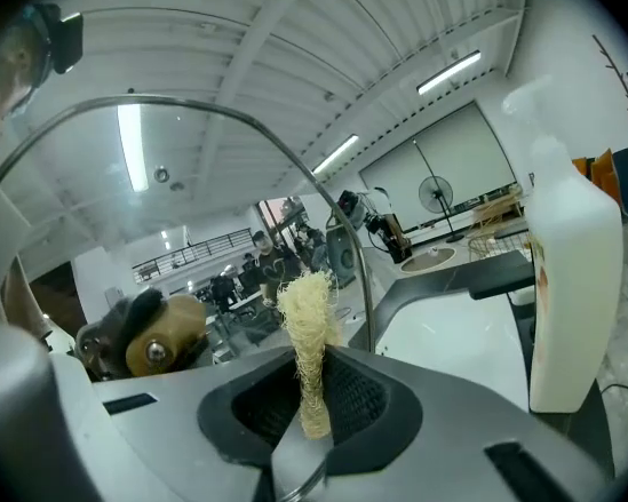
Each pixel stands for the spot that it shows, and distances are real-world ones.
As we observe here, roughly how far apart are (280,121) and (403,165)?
3285mm

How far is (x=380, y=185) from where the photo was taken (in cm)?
452.7

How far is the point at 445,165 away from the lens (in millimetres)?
3275

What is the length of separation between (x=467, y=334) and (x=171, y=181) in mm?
3498

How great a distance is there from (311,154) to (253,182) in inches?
55.70

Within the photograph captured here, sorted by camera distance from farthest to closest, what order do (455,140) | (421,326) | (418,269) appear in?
(455,140) > (418,269) > (421,326)

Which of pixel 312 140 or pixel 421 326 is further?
pixel 312 140

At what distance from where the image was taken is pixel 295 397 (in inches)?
3.24

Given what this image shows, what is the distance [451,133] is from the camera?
9.523 ft

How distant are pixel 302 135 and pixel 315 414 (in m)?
3.54

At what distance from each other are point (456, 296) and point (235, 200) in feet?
14.85

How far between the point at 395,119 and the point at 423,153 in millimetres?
1084

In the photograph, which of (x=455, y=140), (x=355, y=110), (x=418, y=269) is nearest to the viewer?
(x=418, y=269)

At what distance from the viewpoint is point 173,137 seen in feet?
5.14

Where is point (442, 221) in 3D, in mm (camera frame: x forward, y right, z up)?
(3604, 3087, 753)

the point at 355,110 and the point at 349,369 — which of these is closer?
the point at 349,369

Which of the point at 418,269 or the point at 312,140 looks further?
the point at 312,140

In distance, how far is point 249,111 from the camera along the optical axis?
1.83 meters

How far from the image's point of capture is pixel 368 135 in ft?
11.98

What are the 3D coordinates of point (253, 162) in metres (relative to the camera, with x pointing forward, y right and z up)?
(2.988, -1.134, 1.667)

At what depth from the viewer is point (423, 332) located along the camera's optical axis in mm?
348

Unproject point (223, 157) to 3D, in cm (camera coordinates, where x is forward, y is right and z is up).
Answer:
(244.1, -145.1, 153.1)

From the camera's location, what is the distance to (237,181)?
10.789ft
